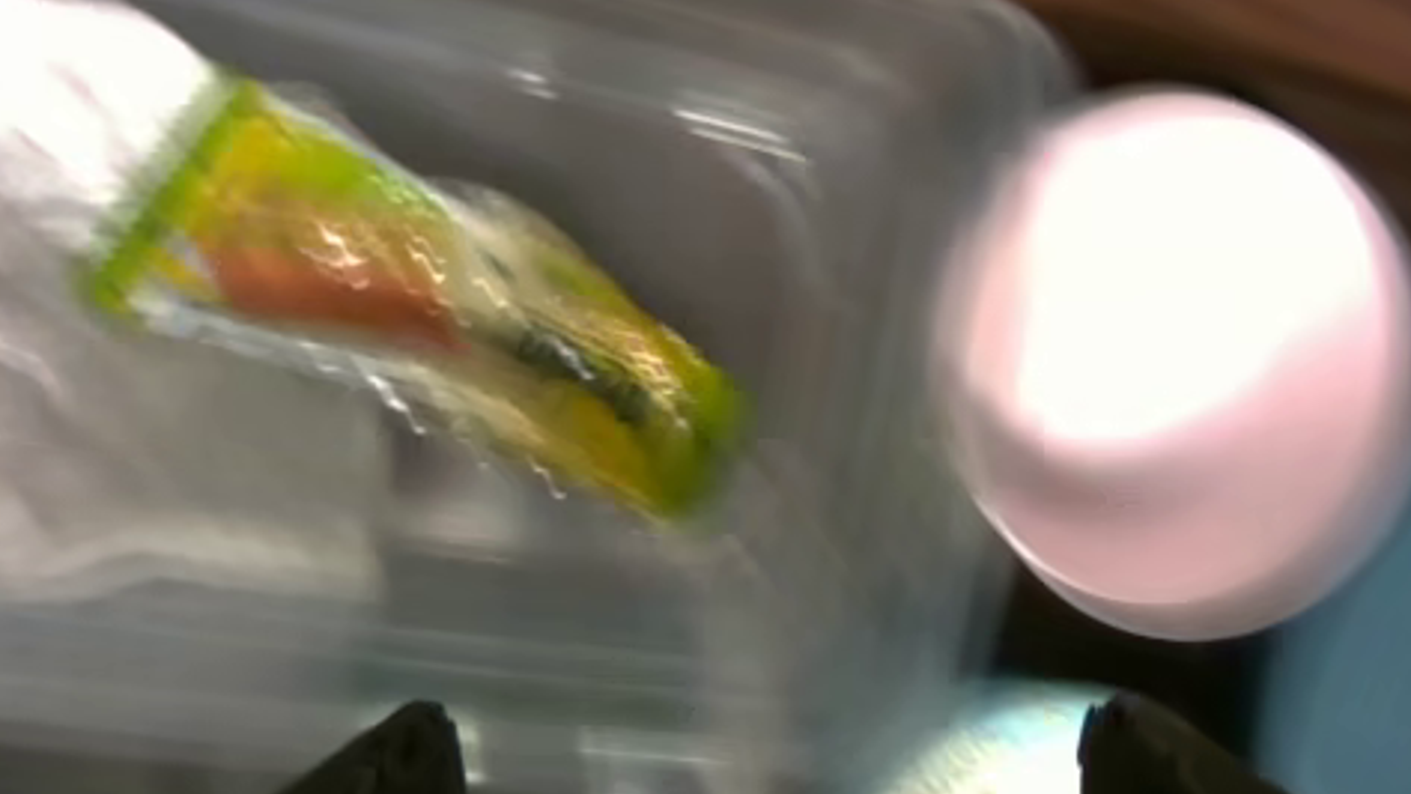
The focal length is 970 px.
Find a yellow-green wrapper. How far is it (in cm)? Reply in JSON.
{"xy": [383, 279], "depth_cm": 21.2}
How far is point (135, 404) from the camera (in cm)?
19.5
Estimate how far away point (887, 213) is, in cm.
25.8
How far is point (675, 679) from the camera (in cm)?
26.0
